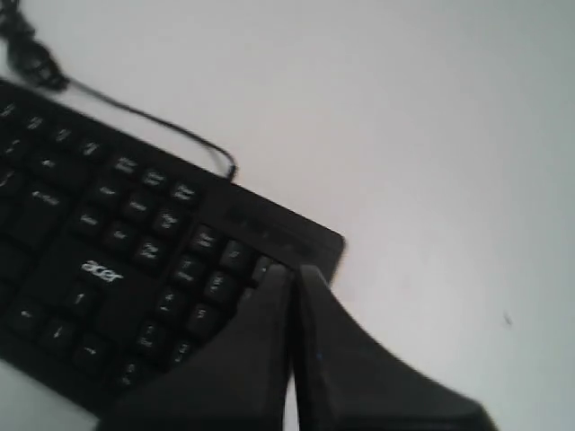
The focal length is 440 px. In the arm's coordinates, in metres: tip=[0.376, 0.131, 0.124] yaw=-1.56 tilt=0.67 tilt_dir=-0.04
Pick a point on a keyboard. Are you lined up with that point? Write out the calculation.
Keyboard: at (135, 250)
Spot straight below the gripper: (274, 331)
Offset right in the image ≈ -0.075 m
Offset up in the image ≈ 0.039 m
Image right, in the arm's axes = (cos(yaw), sin(yaw)) = (cos(-1.56), sin(-1.56)) = (0.011, -1.000)
Image up, in the arm's axes = (-sin(yaw), cos(yaw)) = (1.000, 0.011)
Move = offset right × image right + offset up × image up = -0.075 × (0.011, -1.000) + 0.039 × (1.000, 0.011) = (0.038, 0.075) m
Goal = tip + move = (0.376, 0.131) + (0.038, 0.075) = (0.414, 0.206) m
Distance to move = √(0.038² + 0.075²) = 0.084 m
Lined up (within 0.02 m)? 0.084 ≥ 0.02, so no
